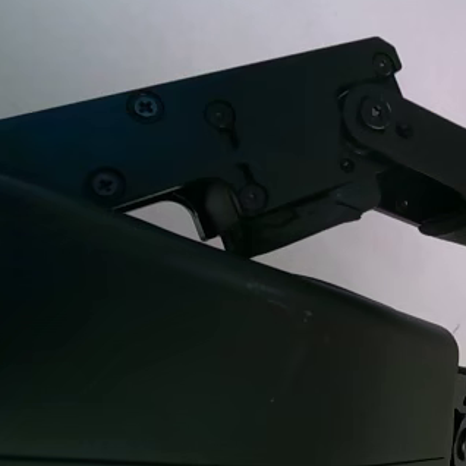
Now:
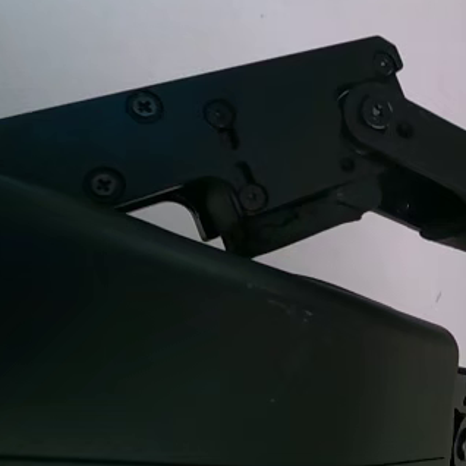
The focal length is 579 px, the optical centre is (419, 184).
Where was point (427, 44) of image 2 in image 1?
out of view
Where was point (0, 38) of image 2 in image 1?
[36, 22]
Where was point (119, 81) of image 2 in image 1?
[150, 75]
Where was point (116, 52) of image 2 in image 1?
[151, 46]
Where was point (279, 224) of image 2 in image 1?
on the gripper
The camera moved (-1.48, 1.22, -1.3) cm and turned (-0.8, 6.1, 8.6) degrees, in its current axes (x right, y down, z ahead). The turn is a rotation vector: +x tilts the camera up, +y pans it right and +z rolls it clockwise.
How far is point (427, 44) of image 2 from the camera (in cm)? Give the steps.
Same point in image 1: out of view, so can't triangulate
Depth by eye: about 37.7 cm
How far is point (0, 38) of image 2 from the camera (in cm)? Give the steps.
Same point in image 1: (36, 22)
Lens distortion: too large to triangulate
Depth by eye: about 17.9 cm
